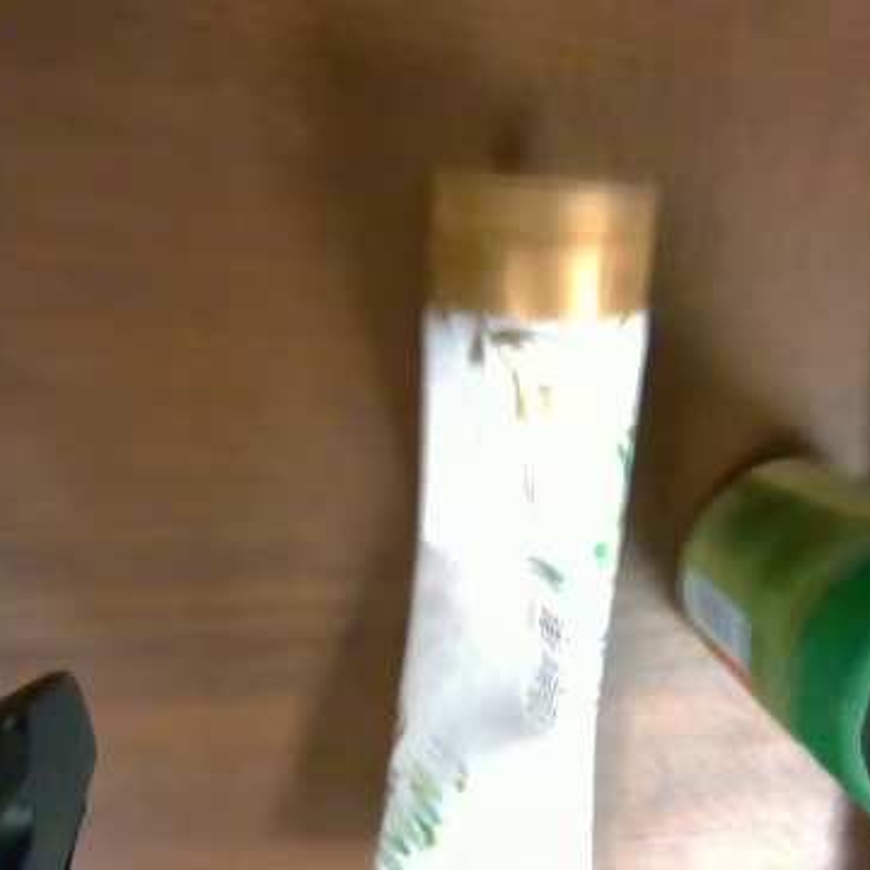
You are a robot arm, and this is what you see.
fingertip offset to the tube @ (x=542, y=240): Right by 13 millimeters, up by 38 millimeters, forward by 90 millimeters.
